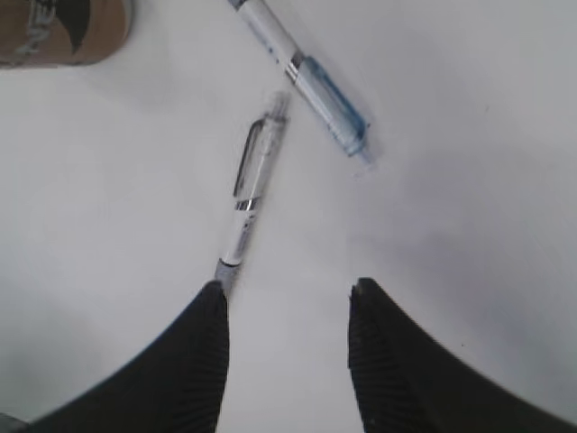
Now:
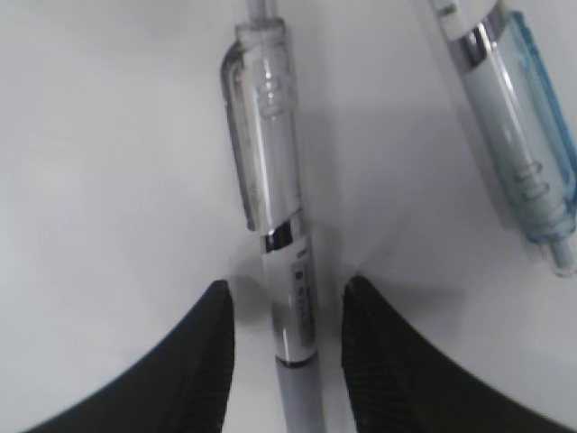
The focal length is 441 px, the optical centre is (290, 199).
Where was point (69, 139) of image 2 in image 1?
[135, 159]
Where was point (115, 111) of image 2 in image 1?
[153, 140]
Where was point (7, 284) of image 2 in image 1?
[117, 244]
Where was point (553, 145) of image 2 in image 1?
[341, 109]
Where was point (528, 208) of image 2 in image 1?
[340, 141]
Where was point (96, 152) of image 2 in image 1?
[148, 163]
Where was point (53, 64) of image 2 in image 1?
[122, 125]
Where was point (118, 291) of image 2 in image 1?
[171, 235]
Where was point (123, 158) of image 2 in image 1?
[160, 162]
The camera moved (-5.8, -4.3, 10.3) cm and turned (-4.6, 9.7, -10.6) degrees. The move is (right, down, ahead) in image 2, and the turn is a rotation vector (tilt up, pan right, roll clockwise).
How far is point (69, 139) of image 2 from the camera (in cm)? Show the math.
In image 1: (135, 159)
Lens distortion: small
Corrected for the turn = (135, 159) rotated by (4.6, -9.7, 10.6) degrees = (57, 81)
Parallax in y = 81 - 139 = -58 px
Pixels from centre = 81 - 199 = -118 px
Depth = (focal length * move down - pixels from centre * move ahead) / parallax = (441 * (-4.3) - (-118) * 10.3) / (-58) = (-1896.3 - (-1215.4)) / (-58) = -680.9 / (-58) = 11.7 cm
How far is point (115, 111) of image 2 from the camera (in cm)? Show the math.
In image 1: (153, 140)
Lens distortion: small
Corrected for the turn = (153, 140) rotated by (4.6, -9.7, 10.6) degrees = (81, 64)
Parallax in y = 64 - 111 = -47 px
Pixels from centre = 64 - 199 = -135 px
Depth = (focal length * move down - pixels from centre * move ahead) / parallax = (441 * (-4.3) - (-135) * 10.3) / (-47) = (-1896.3 - (-1390.5)) / (-47) = -505.8 / (-47) = 10.8 cm
